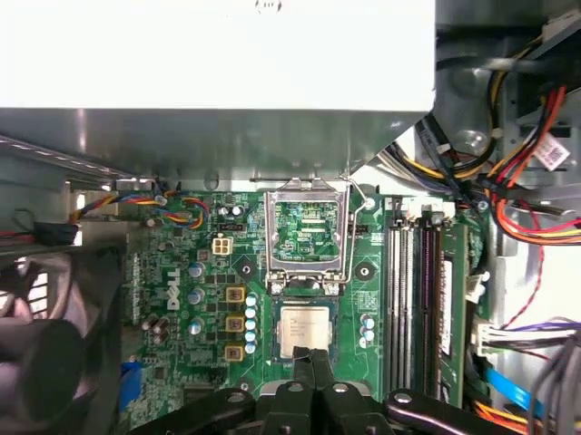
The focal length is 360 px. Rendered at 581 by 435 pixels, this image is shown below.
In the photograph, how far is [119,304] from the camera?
0.178m

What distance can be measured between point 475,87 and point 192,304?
0.769 ft

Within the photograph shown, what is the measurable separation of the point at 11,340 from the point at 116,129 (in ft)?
0.264

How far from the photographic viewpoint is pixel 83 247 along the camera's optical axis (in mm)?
148

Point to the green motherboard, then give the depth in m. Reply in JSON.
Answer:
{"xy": [181, 272], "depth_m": 0.229}

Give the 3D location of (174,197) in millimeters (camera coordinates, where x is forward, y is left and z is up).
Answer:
(228, 74, 16)

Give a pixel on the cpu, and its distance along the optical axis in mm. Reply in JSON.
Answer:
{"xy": [305, 330], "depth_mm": 222}

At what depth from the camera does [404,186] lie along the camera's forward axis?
23.9 cm

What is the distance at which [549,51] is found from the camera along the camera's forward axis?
201 mm

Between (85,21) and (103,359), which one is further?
(103,359)

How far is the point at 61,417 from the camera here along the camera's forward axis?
137 millimetres

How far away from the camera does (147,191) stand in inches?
9.05

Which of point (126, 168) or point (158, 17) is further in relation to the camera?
point (126, 168)

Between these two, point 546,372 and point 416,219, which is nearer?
point 546,372

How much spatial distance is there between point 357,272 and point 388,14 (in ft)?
0.540

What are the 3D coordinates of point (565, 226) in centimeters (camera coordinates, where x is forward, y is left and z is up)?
(18.8, -14.5, -0.2)

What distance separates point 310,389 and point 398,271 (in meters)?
0.138

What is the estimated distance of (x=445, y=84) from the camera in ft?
0.783

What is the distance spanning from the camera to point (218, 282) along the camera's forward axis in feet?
0.747
